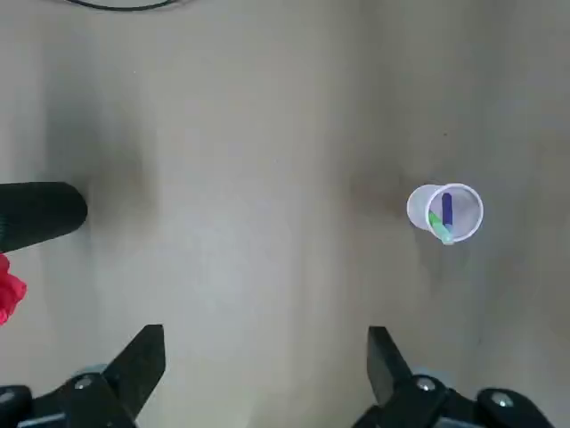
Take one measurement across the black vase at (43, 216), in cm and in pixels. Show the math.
True span ≈ 9.0 cm
Edge pixels: (42, 183), (44, 240)
Span in the image = √((44 - 42)² + (240 - 183)²) = 57 px
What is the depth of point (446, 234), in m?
0.52
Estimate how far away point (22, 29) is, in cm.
58.1
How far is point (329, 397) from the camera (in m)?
0.67
